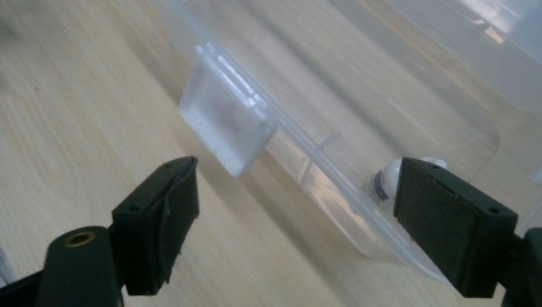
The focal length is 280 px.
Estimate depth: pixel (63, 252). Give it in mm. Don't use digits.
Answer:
fifty-eight millimetres
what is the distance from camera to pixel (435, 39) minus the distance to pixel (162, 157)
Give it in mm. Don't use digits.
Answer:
forty millimetres
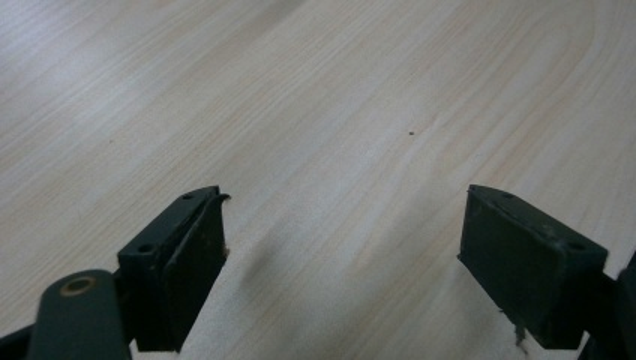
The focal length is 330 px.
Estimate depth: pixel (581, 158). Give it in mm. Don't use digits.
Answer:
one hundred twenty-six millimetres
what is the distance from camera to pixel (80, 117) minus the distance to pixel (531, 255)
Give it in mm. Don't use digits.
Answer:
eighty-six millimetres
